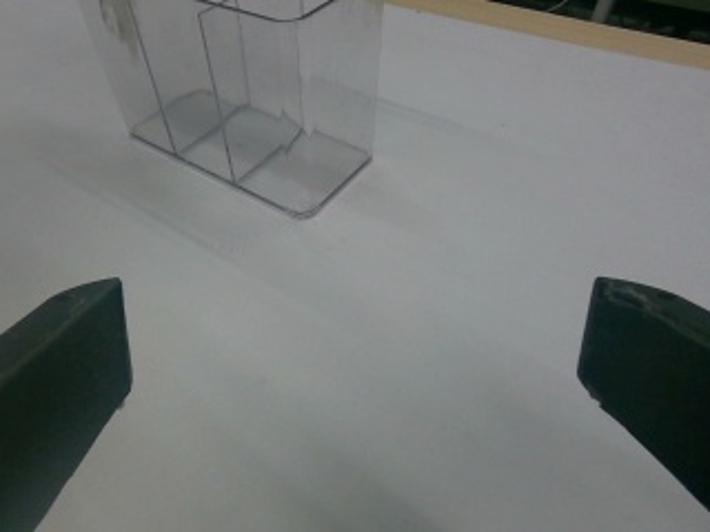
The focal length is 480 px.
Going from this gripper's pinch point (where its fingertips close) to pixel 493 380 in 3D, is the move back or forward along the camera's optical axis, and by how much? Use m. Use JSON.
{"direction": "forward", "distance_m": 0.053}

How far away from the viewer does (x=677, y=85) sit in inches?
11.33

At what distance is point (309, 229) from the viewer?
0.688 feet

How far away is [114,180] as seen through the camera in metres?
0.229

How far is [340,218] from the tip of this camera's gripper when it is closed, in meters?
0.105

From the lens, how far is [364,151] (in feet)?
0.749

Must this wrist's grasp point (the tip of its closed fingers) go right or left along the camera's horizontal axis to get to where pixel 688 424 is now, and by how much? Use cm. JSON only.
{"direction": "right", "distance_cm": 5.2}

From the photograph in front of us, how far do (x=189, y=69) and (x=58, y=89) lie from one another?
0.534 feet

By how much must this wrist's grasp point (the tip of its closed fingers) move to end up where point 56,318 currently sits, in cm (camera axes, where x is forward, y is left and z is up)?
(-4.5, 4.2, -0.1)

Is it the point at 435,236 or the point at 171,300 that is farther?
the point at 435,236

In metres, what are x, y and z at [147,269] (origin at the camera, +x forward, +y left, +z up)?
(0.192, 0.086, -0.001)

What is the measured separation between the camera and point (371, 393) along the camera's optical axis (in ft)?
0.525

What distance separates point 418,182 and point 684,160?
12.8 centimetres

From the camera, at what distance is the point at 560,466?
148 millimetres

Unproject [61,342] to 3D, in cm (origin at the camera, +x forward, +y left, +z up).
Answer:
(6.5, 4.2, -1.1)

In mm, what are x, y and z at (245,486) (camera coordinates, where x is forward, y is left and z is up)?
(139, 32, -65)

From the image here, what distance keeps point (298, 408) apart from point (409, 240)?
0.285 ft

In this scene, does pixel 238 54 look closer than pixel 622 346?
No

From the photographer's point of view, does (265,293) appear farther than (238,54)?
Yes

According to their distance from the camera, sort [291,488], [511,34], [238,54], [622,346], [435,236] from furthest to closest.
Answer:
[511,34]
[435,236]
[238,54]
[291,488]
[622,346]

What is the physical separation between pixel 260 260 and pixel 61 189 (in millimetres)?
115

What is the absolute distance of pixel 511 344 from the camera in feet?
0.572

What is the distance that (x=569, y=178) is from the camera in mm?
236

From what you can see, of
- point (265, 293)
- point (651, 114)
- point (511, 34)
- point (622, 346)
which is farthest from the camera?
point (511, 34)

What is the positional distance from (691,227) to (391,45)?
20.8cm

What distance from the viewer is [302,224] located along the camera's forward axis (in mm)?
211
